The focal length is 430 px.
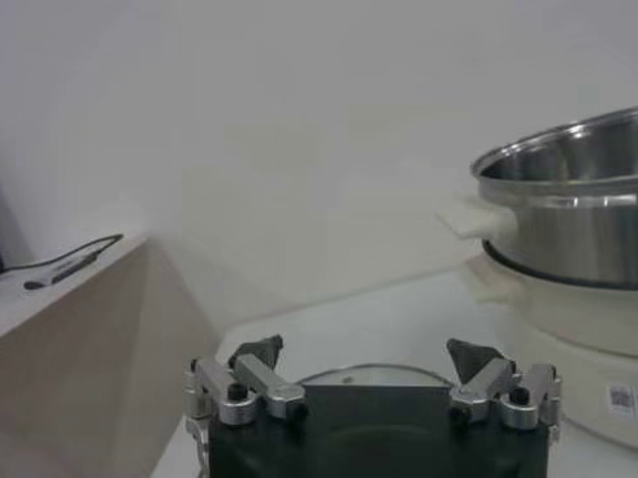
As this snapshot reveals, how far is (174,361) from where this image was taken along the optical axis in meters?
0.811

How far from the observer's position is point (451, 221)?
0.344 metres

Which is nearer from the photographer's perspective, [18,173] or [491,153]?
[491,153]

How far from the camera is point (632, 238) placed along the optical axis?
24.1 centimetres

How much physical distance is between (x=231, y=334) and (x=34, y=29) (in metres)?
0.553

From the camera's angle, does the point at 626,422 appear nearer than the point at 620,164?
Yes

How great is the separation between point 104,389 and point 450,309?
666 millimetres

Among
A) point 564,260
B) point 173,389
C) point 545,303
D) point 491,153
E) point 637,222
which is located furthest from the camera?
point 173,389

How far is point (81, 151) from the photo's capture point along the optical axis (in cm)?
70.9

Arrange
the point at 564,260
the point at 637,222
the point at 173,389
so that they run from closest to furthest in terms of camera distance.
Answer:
1. the point at 637,222
2. the point at 564,260
3. the point at 173,389

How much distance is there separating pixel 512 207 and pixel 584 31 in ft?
1.522

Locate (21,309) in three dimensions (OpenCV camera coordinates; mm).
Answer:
(-308, 74, 463)

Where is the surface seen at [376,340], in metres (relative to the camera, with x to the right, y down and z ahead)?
(0.079, 0.140, 0.582)

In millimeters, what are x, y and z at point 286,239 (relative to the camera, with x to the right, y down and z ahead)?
(-53, 1, 727)

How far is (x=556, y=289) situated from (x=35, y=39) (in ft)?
2.544

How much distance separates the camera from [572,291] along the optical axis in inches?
11.17

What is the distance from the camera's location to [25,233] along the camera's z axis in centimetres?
75.4

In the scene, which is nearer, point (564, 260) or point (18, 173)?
point (564, 260)

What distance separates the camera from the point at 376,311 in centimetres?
66.1

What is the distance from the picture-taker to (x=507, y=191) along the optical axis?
30.8 cm

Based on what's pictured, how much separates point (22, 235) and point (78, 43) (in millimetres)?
333

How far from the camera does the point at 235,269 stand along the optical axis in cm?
74.9

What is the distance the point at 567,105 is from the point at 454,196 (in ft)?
0.709
